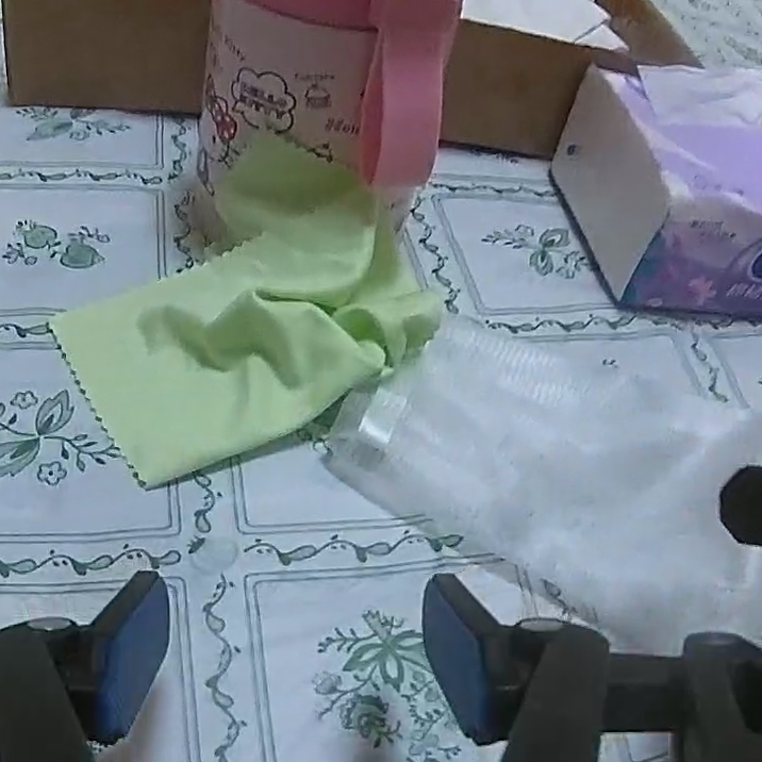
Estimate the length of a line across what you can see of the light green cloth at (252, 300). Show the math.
Actual size ≈ 11.2 cm
Opposite edges: (93, 407), (380, 216)
Size in the image = √((380 − 93)² + (407 − 216)²) = 345 px
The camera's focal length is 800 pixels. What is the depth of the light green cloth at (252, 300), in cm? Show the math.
Distance from the camera = focal length × actual size / size in the image = 800 × 11.2 / 345 = 26.0 cm
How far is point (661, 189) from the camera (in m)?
0.269
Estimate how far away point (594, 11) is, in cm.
39.3
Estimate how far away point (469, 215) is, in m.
0.334
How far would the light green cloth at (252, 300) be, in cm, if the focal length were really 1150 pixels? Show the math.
Distance from the camera = focal length × actual size / size in the image = 1150 × 11.2 / 345 = 37.3 cm
